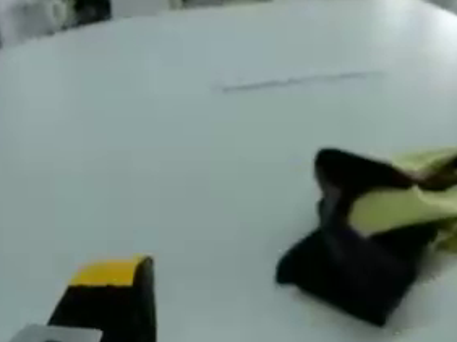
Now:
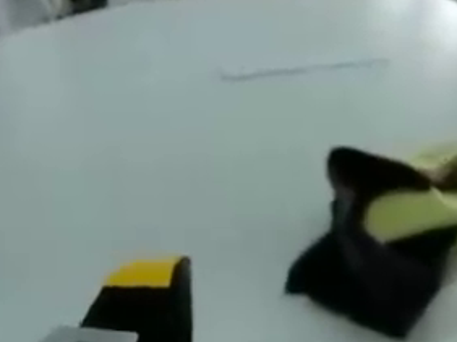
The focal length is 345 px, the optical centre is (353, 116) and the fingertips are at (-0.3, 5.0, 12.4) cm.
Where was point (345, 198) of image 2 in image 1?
[331, 197]
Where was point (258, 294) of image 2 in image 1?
[248, 285]
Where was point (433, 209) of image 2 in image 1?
[413, 206]
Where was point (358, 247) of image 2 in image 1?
[341, 241]
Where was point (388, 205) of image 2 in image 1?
[371, 202]
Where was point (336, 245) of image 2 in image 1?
[322, 240]
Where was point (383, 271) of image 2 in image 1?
[365, 263]
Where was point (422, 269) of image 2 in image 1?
[400, 262]
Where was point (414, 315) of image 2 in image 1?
[392, 304]
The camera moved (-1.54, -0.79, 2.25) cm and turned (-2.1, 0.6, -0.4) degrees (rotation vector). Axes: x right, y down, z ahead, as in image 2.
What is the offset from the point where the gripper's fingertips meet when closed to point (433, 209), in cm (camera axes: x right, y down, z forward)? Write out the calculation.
In image 1: (413, 206)
Lens distortion: too large to triangulate
Depth ≈ 25.3 cm
Right of the camera ≈ 6.2 cm
Down from the camera ≈ 7.2 cm
Offset = (right, down, depth) - fingertips = (6.2, 7.2, 25.3) - (-0.3, 5.0, 12.4) = (6.5, 2.2, 12.9) cm
Would the fingertips close on that exact spot? no
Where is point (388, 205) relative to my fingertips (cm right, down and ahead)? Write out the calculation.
In image 1: (371, 202)
Lens distortion: small
Corrected for the turn = (371, 202) rotated by (2.1, -0.6, 0.4) degrees = (367, 189)
Parallax in x = 367 - 388 = -21 px
Pixels from centre = 367 - 353 = 14 px
Depth = (focal length × move right - pixels from centre × move ahead) / parallax = (345 × (-1.54) - 14 × 2.25) / (-21) = (-531.3 - 31.5) / (-21) = -562.8 / (-21) = 26.8 cm
Right of the camera ≈ 2.8 cm
Down from the camera ≈ 7.1 cm
Offset = (right, down, depth) - fingertips = (2.8, 7.1, 26.8) - (-0.3, 5.0, 12.4) = (3.1, 2.1, 14.4) cm
Would the fingertips close on that exact spot? no
